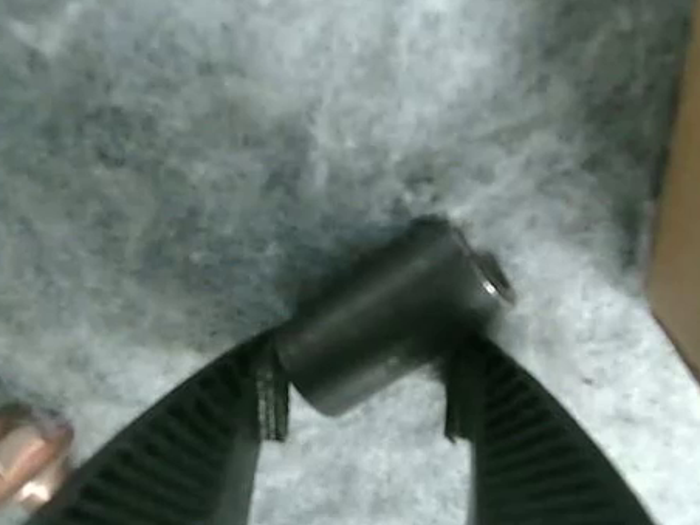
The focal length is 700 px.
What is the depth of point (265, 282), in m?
0.128
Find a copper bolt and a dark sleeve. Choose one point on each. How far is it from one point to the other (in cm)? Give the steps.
Copper bolt: pixel (16, 456), depth ≈ 13.1 cm
Dark sleeve: pixel (387, 315), depth ≈ 11.7 cm
Gap across the image ≈ 7.4 cm
Depth gap = 13.1 − 11.7 = 1.4 cm
Distance = √(gap across the image² + depth gap²) = √(7.4² + 1.4²) = 7.5 cm
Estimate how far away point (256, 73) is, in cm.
11.2
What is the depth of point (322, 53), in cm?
11.2
